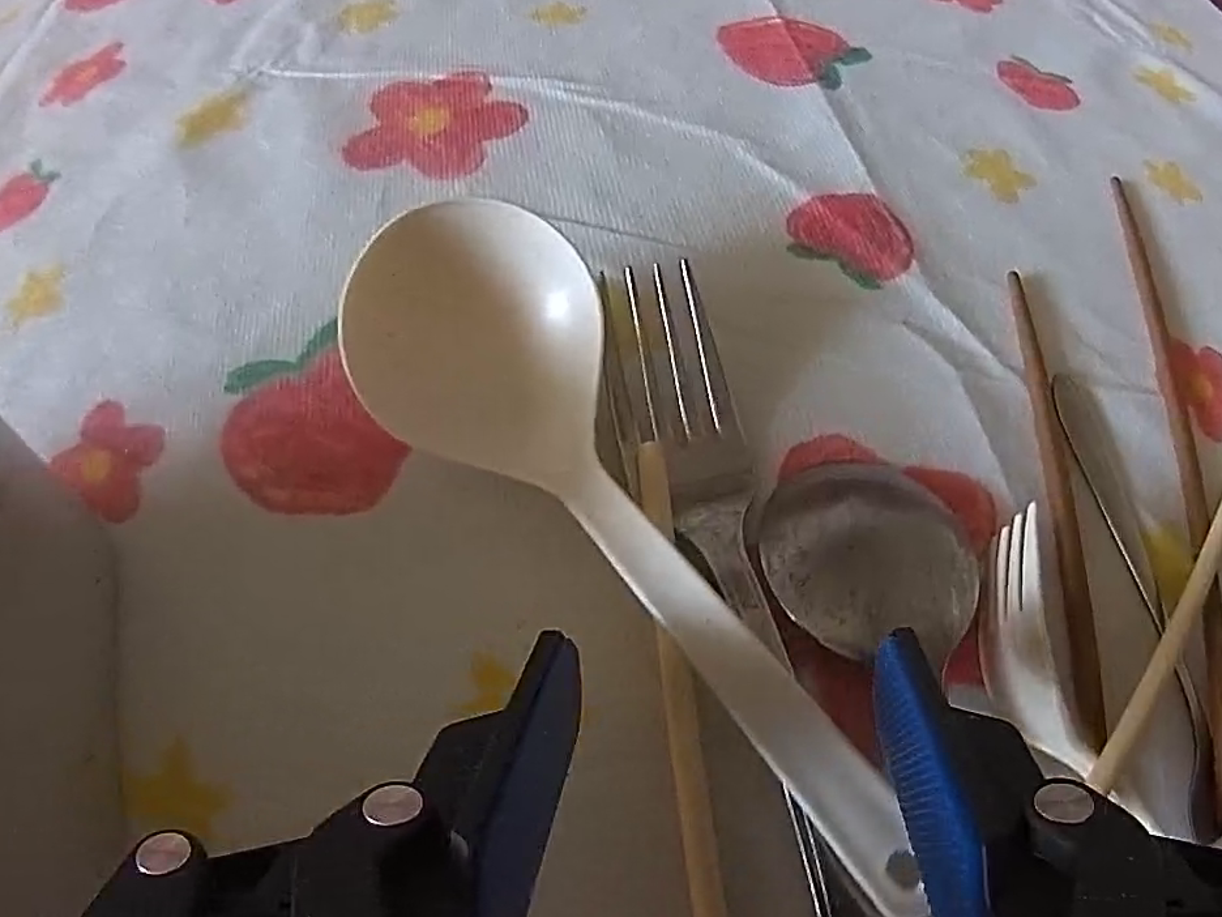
What 3D move in camera directions (left/right, up/down, forward/back) takes the round spoon located at (864, 554) to the position of the white spoon located at (466, 307)?
Left: 8.3 cm; up: 5.1 cm; back: 0.2 cm
What should the robot do to move the white spoon located at (466, 307) to where the metal fork located at (669, 389) is? Give the distances along the camera's left/right, up/down and forward/back.
Right: 4.2 cm; down: 1.6 cm; forward: 1.8 cm
Is the round spoon located at (864, 554) too big across to fit between gripper fingers set to 2 cm? Reply YES or NO.
YES
